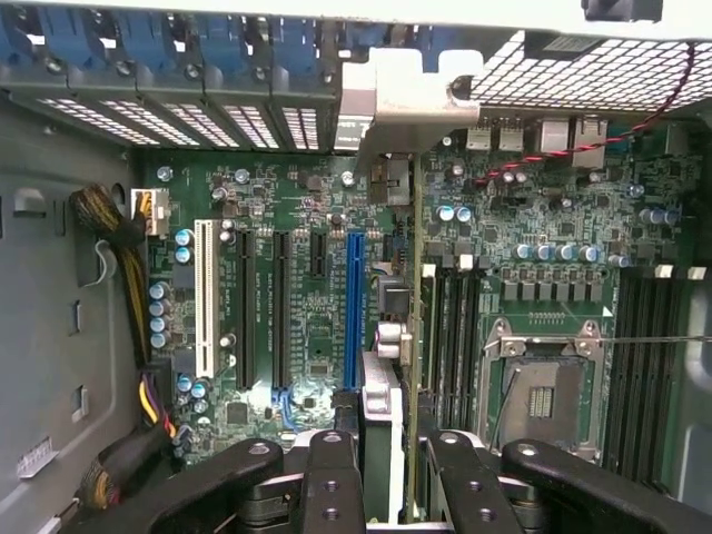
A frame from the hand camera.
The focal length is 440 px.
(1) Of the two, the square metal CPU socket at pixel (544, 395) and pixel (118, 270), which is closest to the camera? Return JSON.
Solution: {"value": "pixel (118, 270)"}
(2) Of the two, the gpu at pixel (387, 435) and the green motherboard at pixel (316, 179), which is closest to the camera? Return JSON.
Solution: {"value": "gpu"}
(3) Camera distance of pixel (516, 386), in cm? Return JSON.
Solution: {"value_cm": 26.3}
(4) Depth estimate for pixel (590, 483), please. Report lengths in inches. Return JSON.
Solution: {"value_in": 3.4}
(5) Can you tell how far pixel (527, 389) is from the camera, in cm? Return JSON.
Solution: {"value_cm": 26.3}
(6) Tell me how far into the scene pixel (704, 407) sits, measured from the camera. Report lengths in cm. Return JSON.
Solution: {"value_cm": 25.9}
